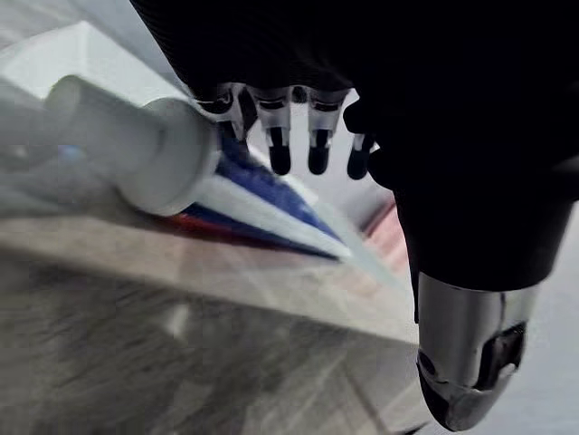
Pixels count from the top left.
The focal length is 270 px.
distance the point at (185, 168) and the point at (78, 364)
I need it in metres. 0.070 m.
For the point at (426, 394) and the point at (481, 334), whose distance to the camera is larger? The point at (426, 394).
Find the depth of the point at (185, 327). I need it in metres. 0.056 m.
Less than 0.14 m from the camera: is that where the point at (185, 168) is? Yes.
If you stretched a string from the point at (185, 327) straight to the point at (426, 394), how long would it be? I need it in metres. 0.076 m.
